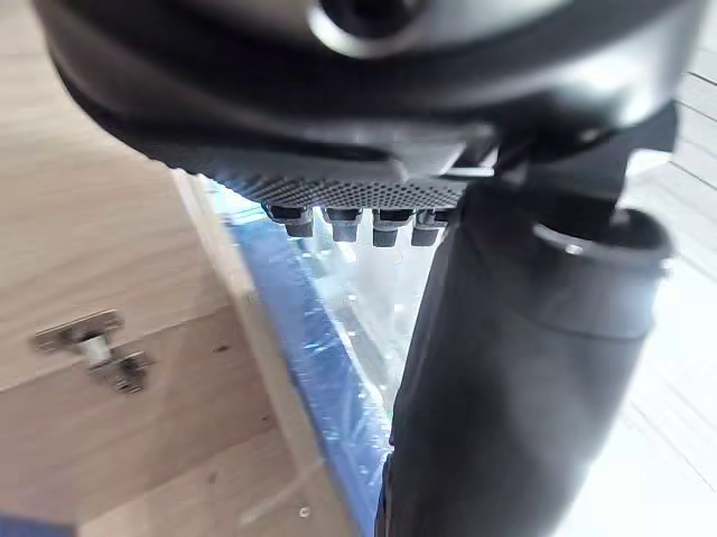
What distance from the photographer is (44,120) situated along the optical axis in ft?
0.60

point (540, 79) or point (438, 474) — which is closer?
point (540, 79)

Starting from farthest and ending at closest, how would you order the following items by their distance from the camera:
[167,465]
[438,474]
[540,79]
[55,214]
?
[167,465]
[55,214]
[438,474]
[540,79]

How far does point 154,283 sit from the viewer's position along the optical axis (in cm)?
26.4

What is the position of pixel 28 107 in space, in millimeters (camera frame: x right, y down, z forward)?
(-186, -96, 176)

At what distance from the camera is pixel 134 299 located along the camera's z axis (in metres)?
0.27

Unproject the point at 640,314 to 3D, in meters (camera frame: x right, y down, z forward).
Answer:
(0.035, 0.004, 0.044)

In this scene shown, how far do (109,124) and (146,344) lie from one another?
299mm

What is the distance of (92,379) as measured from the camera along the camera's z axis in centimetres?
29.0

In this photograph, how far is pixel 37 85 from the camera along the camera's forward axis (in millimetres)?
173

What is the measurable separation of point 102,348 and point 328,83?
32.8 cm

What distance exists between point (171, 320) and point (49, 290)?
83mm

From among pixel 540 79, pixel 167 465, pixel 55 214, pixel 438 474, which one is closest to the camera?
pixel 540 79

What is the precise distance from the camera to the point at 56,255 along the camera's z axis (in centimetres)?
22.2

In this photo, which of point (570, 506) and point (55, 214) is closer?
point (570, 506)

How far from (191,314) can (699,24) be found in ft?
1.09

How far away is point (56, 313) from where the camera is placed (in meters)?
0.24

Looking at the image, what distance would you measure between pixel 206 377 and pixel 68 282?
16.0 centimetres

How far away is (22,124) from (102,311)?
0.14 m

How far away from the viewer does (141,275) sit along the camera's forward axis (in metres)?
0.26

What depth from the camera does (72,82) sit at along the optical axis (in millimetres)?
47

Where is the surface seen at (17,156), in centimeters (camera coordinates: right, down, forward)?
(-20.1, -7.3, 18.5)

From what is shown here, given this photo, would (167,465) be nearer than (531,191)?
No
